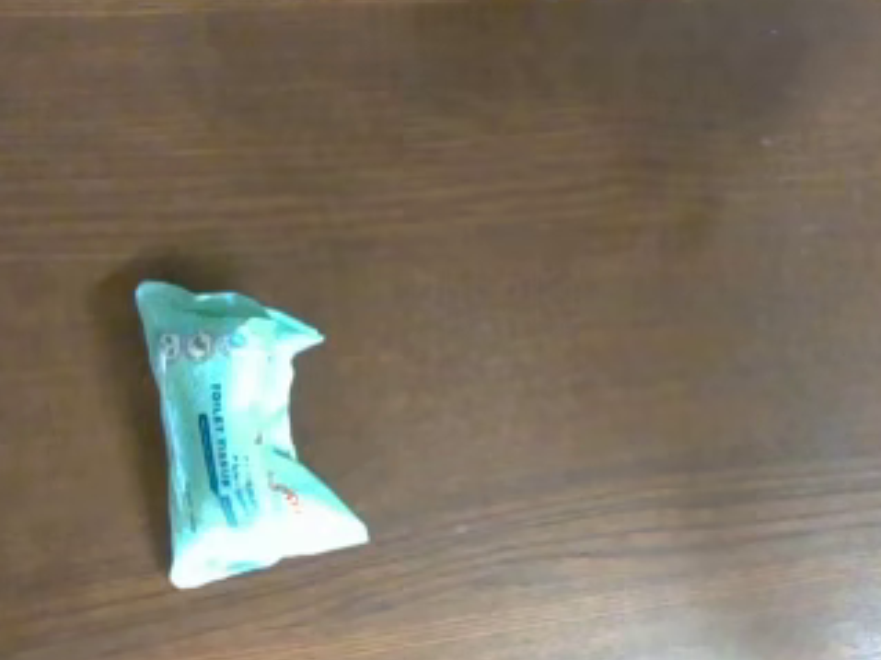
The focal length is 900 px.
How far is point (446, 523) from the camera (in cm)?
41.6
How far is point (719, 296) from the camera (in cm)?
44.2
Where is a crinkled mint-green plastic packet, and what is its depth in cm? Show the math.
Location: (258, 512)
Edges: (235, 293), (270, 564)
Apparent size = sqrt((270 - 235)^2 + (564 - 293)^2) = 273 px
Real size: about 11.2 cm
Depth = focal length * real size / apparent size = 900 * 11.2 / 273 = 36.9 cm
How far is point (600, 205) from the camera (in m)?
0.428
